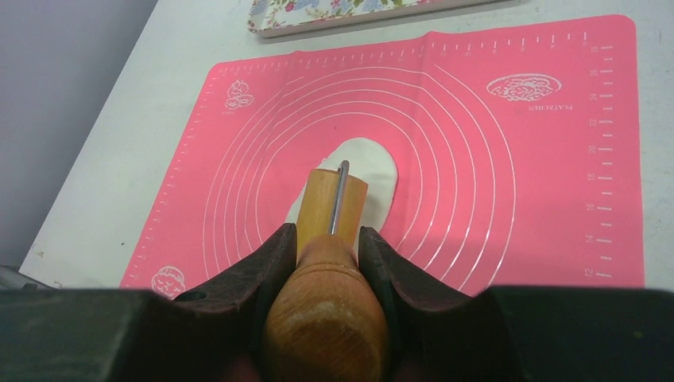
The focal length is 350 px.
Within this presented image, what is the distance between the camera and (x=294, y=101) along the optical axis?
335 millimetres

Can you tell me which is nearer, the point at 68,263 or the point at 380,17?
the point at 380,17

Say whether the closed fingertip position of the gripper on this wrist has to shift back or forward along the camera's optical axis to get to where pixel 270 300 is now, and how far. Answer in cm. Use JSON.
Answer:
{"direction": "back", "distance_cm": 5.9}

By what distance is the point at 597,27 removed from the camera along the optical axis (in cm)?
24.0

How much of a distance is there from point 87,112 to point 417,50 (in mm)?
495

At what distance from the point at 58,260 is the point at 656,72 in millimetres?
581

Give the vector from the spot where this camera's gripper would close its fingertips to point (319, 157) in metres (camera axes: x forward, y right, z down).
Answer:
(0.148, -0.009, -0.046)

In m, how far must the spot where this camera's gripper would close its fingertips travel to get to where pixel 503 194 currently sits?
0.137

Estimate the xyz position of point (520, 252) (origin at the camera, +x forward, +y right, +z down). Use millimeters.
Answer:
(208, 112, 38)

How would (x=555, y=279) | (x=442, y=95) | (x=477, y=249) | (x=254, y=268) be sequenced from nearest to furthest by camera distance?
(x=254, y=268) → (x=555, y=279) → (x=477, y=249) → (x=442, y=95)

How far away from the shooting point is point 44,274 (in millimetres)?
402

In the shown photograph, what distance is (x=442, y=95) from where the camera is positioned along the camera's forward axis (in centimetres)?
27.0

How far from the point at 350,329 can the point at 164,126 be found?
409 millimetres

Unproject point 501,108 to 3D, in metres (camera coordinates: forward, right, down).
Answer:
(0.247, 0.120, -0.059)

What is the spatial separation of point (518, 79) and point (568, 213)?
10.4cm

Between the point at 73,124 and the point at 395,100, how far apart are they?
0.484 metres

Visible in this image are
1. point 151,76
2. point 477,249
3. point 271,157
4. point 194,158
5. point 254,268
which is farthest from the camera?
point 151,76

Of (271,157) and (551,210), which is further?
(271,157)

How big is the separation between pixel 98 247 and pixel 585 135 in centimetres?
46.0

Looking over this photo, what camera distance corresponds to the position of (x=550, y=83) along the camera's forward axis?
0.784 ft

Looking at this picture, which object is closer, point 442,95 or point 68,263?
point 442,95

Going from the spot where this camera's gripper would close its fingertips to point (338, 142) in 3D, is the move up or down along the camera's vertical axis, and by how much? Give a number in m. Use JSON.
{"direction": "up", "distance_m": 0.059}

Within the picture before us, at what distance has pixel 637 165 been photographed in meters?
0.199

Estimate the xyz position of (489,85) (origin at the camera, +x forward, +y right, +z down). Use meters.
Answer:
(0.257, 0.116, -0.078)

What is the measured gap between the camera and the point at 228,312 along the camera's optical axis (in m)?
0.057

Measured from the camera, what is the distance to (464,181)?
23.8cm

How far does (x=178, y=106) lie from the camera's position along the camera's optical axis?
415 mm
